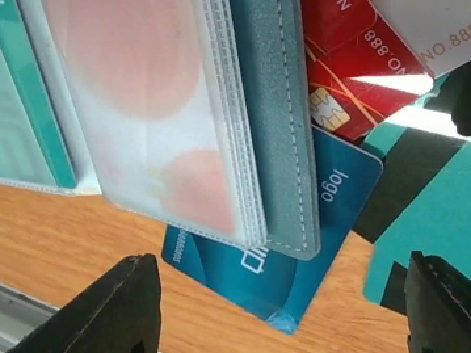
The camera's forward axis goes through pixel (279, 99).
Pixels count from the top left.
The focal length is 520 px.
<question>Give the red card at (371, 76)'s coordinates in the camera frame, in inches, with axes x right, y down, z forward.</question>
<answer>[0.8, -0.2, 4.7]</answer>
